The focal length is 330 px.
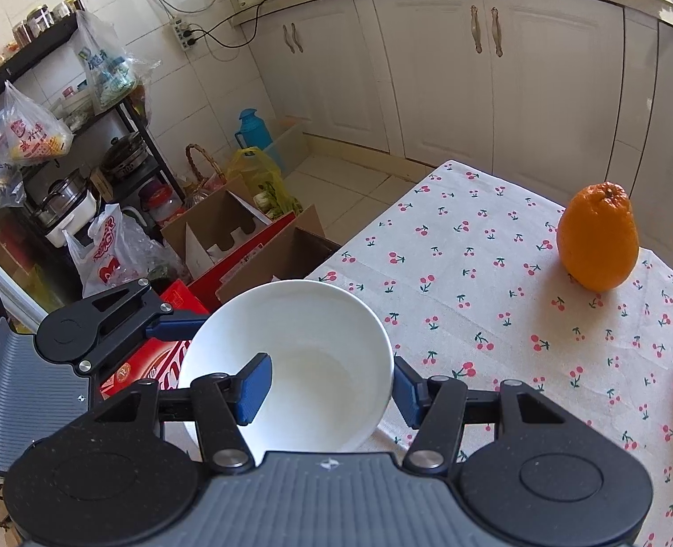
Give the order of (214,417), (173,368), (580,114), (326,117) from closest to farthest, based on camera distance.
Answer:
(214,417) → (173,368) → (580,114) → (326,117)

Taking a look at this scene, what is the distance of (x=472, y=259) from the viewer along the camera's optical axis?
287 millimetres

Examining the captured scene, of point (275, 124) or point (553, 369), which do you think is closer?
point (553, 369)

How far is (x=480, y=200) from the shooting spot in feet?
1.094

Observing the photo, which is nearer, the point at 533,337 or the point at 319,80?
the point at 533,337

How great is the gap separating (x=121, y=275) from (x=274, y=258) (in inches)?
24.86

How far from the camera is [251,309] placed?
170mm

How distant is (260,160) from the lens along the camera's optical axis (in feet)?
3.760

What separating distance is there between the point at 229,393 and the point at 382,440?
0.493ft

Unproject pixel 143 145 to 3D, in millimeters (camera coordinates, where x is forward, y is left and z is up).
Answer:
(1136, 797, 540)

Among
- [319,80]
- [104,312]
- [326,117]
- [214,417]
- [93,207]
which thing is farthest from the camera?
[326,117]

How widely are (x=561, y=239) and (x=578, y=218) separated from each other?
30 mm

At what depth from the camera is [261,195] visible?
1193 mm

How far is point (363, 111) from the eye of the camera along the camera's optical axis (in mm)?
1214

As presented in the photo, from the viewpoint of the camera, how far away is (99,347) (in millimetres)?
142

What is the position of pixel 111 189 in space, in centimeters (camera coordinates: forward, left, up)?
(110.1, 91.3, 35.1)

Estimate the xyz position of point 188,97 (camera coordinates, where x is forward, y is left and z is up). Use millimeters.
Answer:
(1313, 696, 846)

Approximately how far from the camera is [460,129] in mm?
951

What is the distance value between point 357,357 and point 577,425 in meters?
0.110

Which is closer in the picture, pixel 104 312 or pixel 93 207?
pixel 104 312

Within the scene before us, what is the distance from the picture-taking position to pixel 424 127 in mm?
1057

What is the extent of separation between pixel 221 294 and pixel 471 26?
921mm

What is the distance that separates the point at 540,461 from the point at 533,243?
286mm
